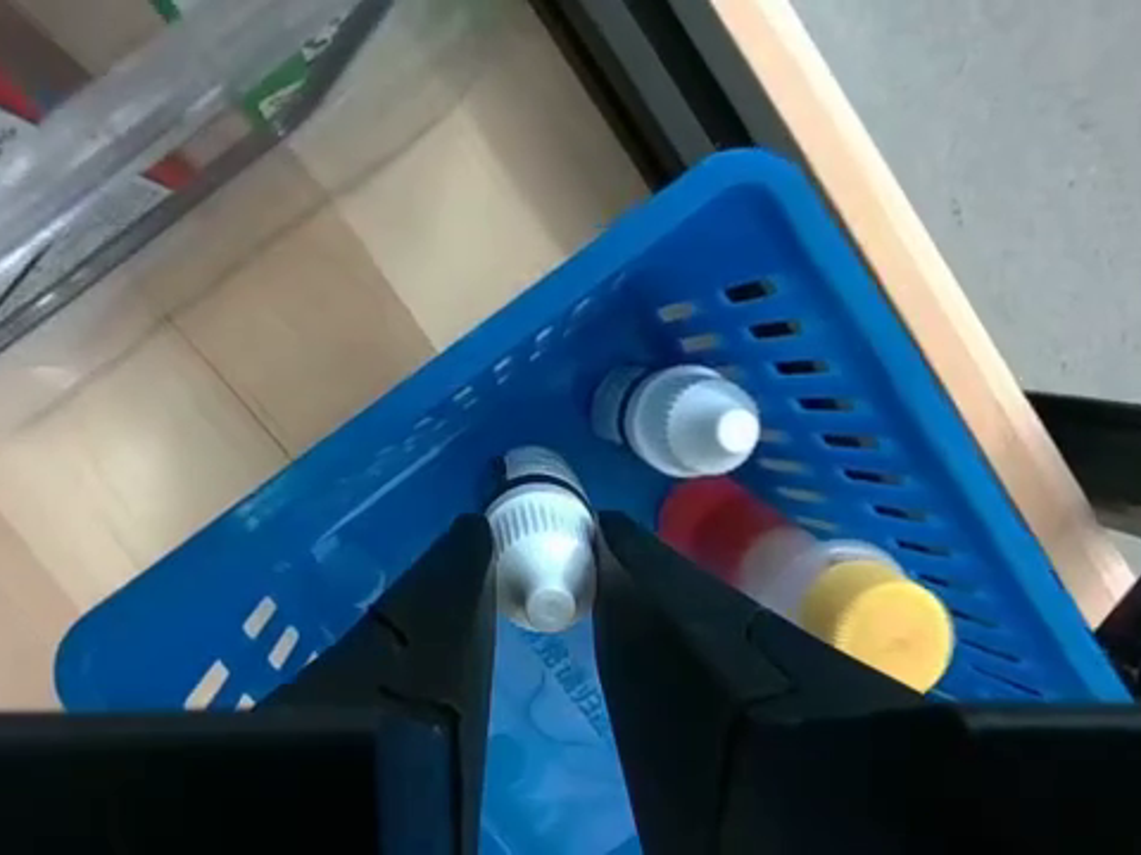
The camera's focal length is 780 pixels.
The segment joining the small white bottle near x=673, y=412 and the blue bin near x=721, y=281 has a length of two centimetres.
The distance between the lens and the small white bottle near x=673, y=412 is twelve centimetres.
